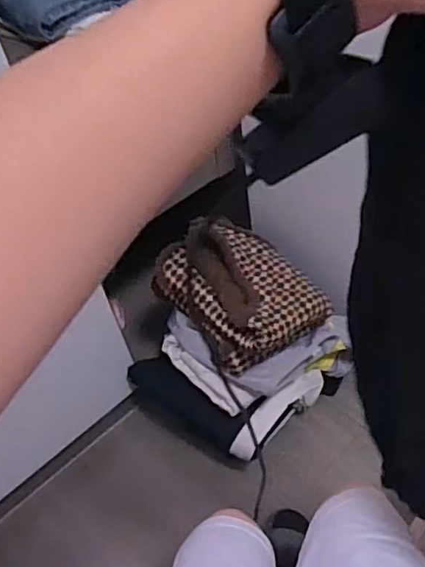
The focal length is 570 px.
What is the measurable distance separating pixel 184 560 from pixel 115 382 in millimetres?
634

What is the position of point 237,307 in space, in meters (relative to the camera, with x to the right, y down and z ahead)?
(0.050, 0.049, 1.043)

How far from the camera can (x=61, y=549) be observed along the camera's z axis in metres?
1.129

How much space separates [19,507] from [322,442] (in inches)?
25.64

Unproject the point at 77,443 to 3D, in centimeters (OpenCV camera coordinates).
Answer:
(-28.1, 35.0, 124.8)

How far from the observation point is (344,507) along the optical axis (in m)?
0.574

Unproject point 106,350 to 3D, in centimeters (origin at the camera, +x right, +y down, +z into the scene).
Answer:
(-21.1, 14.6, 121.7)

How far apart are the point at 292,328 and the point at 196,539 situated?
0.467m

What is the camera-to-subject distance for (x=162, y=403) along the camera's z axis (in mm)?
1268

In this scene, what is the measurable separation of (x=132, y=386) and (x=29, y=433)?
23.1 cm

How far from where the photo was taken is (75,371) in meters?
1.183

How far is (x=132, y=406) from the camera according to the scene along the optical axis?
4.294ft

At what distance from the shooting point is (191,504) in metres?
1.202

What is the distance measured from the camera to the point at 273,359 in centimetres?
110.3

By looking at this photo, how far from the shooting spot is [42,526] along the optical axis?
3.784ft

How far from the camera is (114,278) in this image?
1.395m
